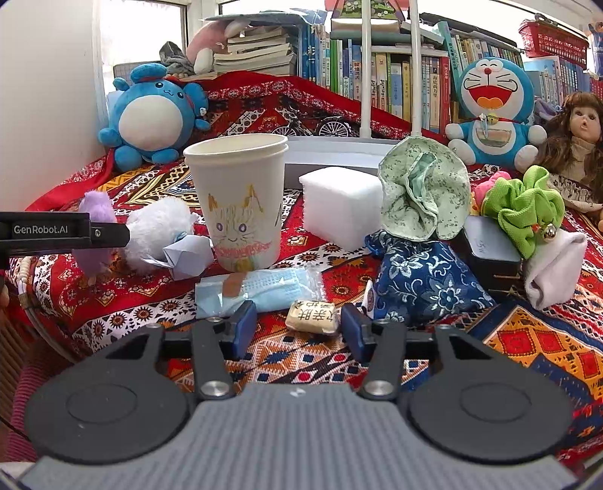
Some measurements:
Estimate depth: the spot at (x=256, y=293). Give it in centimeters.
17.6 centimeters.
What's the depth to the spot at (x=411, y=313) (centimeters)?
14.7 centimeters.
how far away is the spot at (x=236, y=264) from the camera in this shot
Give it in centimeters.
21.3 centimeters.
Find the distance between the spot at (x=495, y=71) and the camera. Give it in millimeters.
358 millimeters.
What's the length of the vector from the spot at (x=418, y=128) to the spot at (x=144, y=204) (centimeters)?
52.2 centimeters.
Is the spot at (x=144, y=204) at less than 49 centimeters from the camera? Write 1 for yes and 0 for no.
1
